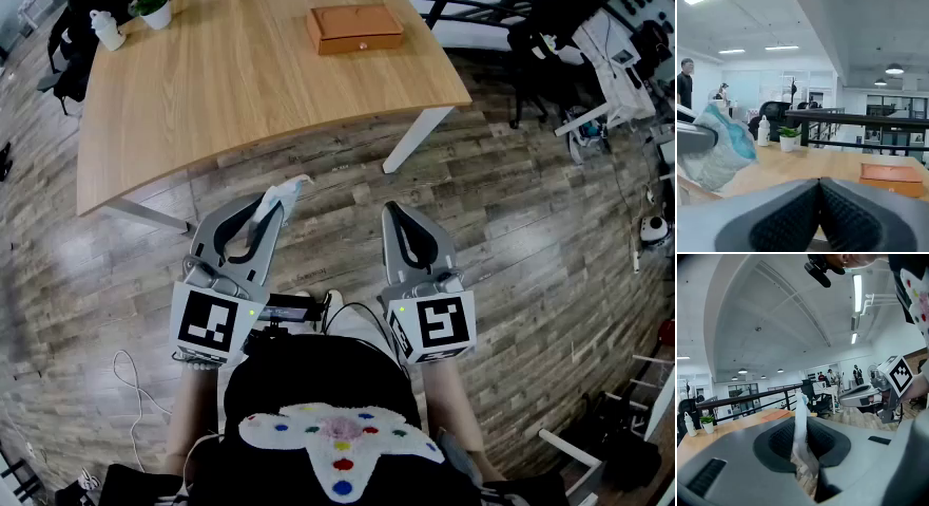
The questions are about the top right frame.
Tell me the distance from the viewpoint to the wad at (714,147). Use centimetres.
17.5 centimetres.

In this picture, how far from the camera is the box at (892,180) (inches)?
22.4 inches.

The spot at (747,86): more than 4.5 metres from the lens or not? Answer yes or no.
Yes.

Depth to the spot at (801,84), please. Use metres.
5.978 metres.

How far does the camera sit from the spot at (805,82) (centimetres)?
595.4 centimetres.

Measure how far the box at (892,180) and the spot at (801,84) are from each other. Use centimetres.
569.8 centimetres.

